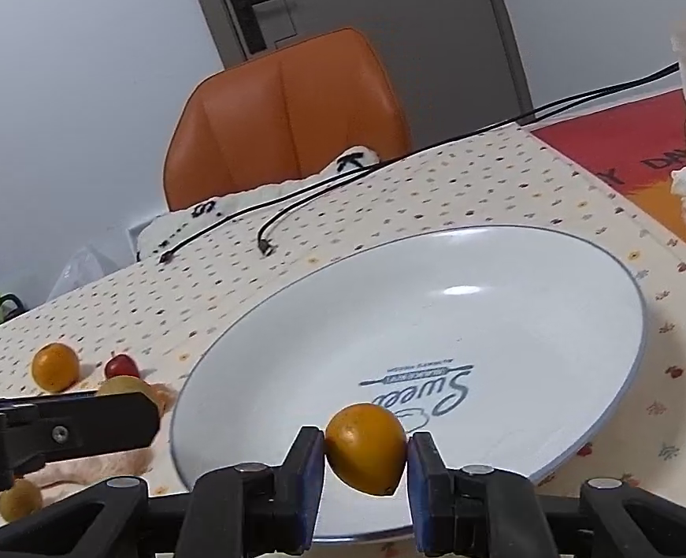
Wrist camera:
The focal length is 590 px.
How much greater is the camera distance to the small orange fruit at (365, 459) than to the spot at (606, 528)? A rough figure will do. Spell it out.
seven centimetres
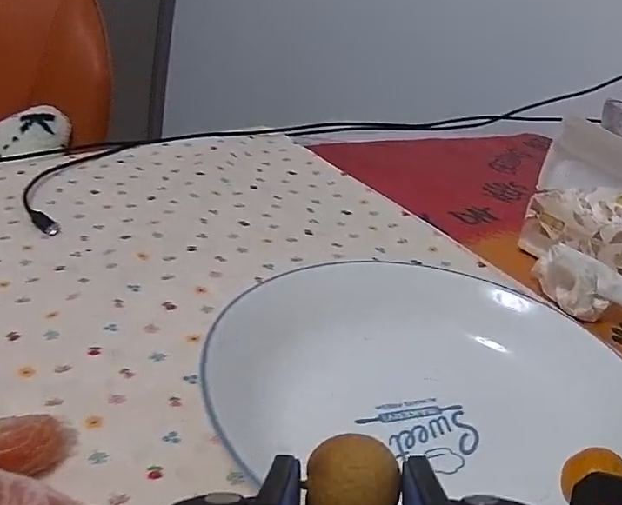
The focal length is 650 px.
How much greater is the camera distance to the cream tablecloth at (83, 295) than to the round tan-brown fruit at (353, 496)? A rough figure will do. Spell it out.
twenty centimetres
